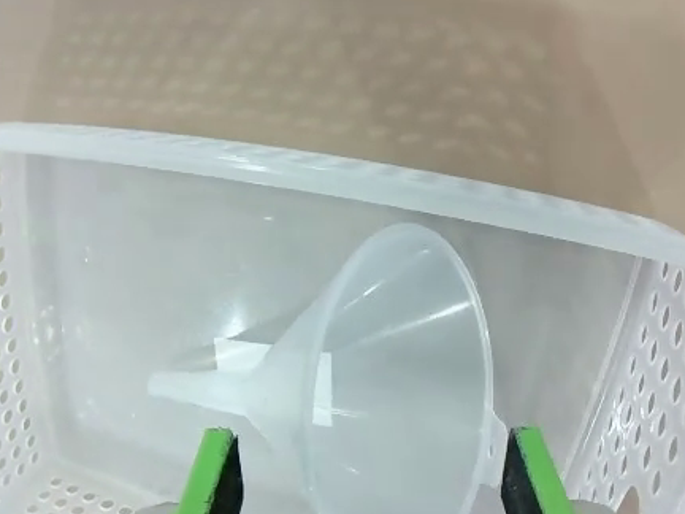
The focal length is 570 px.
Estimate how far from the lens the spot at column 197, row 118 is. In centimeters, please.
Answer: 20.7 centimeters.
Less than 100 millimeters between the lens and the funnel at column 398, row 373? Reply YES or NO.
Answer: NO.
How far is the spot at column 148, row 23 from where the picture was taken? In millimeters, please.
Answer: 201 millimeters.
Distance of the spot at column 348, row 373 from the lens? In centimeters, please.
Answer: 22.0 centimeters.
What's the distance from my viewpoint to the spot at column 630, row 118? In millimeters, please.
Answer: 167 millimeters.
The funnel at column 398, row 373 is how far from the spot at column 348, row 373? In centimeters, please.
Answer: 2.0 centimeters.
